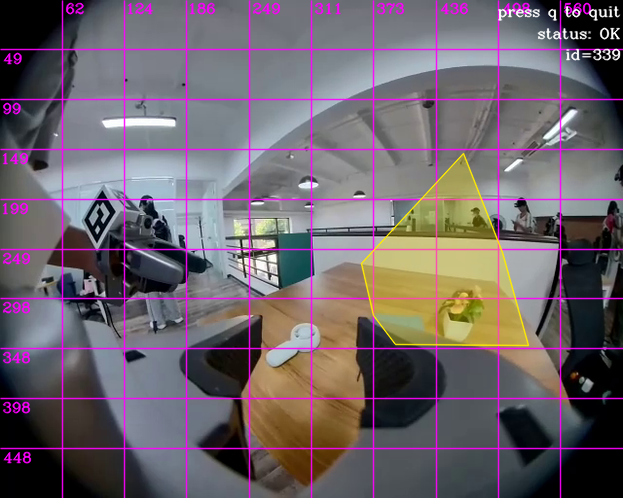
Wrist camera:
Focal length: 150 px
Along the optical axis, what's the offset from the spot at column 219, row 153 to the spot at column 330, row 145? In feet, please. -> ~3.8 feet
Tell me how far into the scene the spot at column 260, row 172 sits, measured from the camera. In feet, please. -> ~16.6 feet
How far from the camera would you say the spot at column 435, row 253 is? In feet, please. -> ~2.4 feet
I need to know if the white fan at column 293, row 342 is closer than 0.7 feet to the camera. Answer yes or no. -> no
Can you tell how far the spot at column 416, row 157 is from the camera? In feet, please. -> ~13.8 feet
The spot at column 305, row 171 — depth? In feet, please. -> ~17.0 feet
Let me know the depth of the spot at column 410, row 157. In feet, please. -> ~14.1 feet
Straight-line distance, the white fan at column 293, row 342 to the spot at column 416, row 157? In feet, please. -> ~21.2 feet
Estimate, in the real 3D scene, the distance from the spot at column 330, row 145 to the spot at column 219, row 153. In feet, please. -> ~10.4 feet
